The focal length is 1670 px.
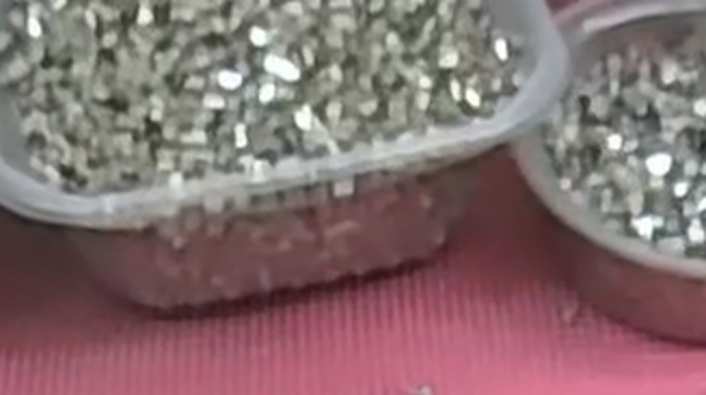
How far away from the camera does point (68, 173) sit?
1.563 ft

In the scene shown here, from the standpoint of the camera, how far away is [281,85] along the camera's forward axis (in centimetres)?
49.0

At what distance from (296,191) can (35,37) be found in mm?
110

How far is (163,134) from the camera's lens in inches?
19.10

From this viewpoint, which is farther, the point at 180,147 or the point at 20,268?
the point at 20,268

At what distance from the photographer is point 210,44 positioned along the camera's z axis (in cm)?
52.9

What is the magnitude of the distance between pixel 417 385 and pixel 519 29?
10.9 cm

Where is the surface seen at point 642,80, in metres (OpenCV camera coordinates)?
(0.090, -0.036, 0.523)

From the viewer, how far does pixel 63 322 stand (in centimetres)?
51.6

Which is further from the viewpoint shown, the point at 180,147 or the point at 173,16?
the point at 173,16

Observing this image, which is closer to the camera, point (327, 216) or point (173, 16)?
point (327, 216)

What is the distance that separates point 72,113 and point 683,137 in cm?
18.7

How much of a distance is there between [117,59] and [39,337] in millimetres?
90

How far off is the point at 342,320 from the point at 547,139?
8.3 cm

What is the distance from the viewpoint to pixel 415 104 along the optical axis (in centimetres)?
49.5

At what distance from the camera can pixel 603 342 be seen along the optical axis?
19.69 inches

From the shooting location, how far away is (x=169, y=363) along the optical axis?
19.92 inches

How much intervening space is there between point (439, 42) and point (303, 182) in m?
0.08

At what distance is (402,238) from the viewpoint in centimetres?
50.4

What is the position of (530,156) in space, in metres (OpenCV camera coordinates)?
(0.051, -0.012, 0.480)

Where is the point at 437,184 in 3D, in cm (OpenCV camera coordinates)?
(2.5, -0.4, 49.5)
